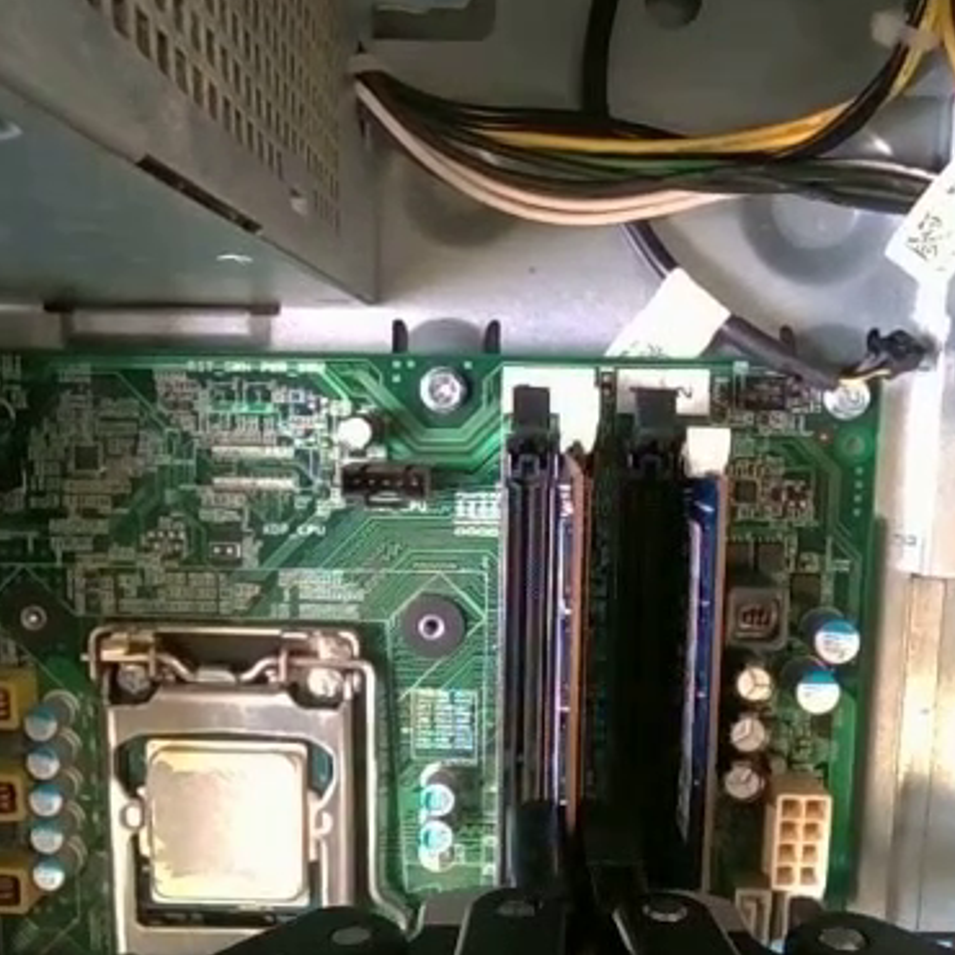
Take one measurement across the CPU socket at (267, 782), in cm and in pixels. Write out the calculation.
True size ≈ 5.0 cm
Opposite edges: (110, 799), (374, 772)
Apparent size = √((374 − 110)² + (799 − 772)²) = 265 px
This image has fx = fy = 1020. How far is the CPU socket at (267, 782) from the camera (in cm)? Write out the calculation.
Depth = focal length × true size / apparent size = 1020 × 5.0 / 265 = 19.2 cm
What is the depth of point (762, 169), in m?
0.175
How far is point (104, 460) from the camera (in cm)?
18.7
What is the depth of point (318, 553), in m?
0.189
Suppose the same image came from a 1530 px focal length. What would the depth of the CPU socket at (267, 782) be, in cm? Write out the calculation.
Depth = focal length × true size / apparent size = 1530 × 5.0 / 265 = 28.9 cm
